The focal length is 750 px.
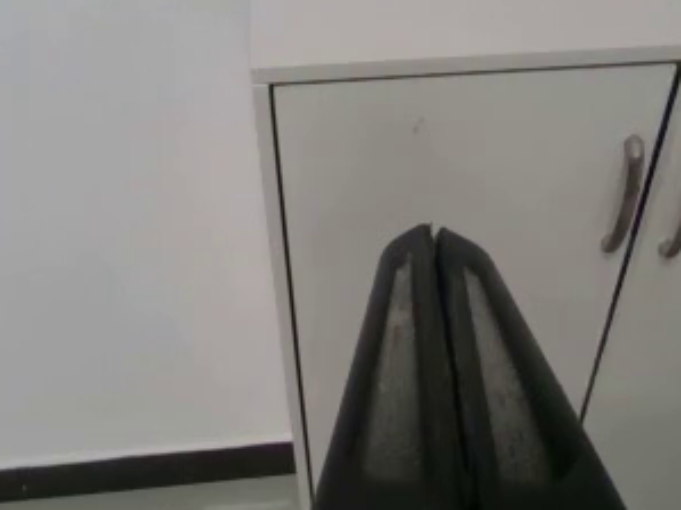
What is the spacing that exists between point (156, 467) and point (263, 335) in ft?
1.04

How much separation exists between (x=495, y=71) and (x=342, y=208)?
0.14 m

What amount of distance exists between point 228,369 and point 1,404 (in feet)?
1.06

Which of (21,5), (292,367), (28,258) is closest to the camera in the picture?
(292,367)

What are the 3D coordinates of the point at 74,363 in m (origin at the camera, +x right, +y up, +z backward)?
(-0.363, -0.149, -1.037)

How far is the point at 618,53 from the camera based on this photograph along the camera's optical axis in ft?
1.58

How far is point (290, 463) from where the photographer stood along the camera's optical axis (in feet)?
3.93

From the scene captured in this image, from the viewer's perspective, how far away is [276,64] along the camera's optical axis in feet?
1.49

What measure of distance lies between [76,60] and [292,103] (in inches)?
16.03

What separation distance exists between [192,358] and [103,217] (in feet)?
0.83

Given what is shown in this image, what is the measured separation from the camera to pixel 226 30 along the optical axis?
773 mm

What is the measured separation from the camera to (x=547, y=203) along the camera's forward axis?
1.807 feet

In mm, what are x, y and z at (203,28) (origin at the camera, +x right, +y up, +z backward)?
(-136, 227, -770)

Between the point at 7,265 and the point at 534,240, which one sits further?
the point at 7,265

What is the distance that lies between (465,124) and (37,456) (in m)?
0.93

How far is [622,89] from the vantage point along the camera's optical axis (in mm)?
499

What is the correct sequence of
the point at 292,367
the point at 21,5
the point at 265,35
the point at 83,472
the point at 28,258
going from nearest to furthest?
the point at 265,35, the point at 292,367, the point at 21,5, the point at 28,258, the point at 83,472

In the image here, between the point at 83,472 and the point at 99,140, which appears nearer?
the point at 99,140

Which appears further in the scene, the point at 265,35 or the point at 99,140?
the point at 99,140

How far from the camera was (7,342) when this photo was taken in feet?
3.29

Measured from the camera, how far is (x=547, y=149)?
0.52 metres

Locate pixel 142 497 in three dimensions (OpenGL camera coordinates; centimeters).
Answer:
(-31.3, -38.6, -119.0)

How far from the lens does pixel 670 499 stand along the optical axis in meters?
0.85
